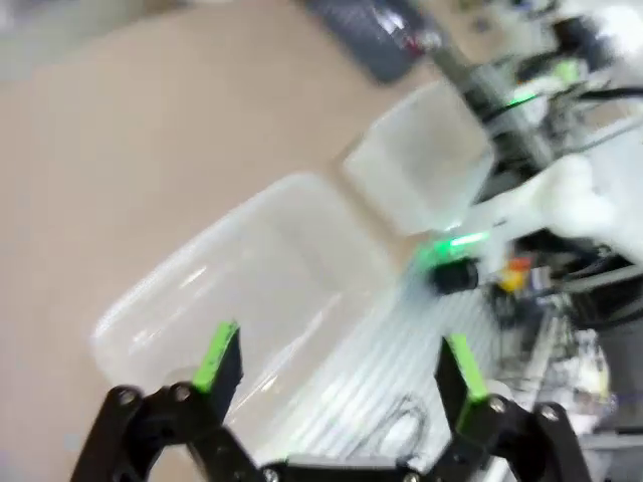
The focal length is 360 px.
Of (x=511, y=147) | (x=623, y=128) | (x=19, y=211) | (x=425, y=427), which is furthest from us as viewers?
(x=511, y=147)

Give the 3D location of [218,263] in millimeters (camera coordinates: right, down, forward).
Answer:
(-132, 22, 455)

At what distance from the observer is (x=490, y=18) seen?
76.01 inches

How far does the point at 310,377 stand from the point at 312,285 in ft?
0.422

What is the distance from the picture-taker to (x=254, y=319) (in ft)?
1.506

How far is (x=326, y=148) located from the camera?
60.0 centimetres

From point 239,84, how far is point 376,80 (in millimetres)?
327

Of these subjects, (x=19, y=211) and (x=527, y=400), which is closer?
(x=19, y=211)

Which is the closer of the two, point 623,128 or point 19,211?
point 19,211

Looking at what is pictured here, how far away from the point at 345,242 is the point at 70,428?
466mm

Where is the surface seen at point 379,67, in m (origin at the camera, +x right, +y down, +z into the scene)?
(0.128, -0.396, 0.737)

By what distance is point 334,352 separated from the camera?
50.3 centimetres

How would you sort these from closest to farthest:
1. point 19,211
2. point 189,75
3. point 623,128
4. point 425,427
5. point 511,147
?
1. point 19,211
2. point 189,75
3. point 425,427
4. point 623,128
5. point 511,147

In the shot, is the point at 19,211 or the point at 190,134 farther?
the point at 190,134

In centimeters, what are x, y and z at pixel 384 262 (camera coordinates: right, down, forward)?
(10.3, 2.7, 58.9)

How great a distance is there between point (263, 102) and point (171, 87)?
154 mm

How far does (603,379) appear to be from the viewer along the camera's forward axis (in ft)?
3.300

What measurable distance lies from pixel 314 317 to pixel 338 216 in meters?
0.166

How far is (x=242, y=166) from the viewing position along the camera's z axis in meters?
0.511

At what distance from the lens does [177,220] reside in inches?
17.41

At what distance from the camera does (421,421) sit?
0.713 meters

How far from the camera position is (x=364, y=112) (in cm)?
67.9

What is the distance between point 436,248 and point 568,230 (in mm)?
333
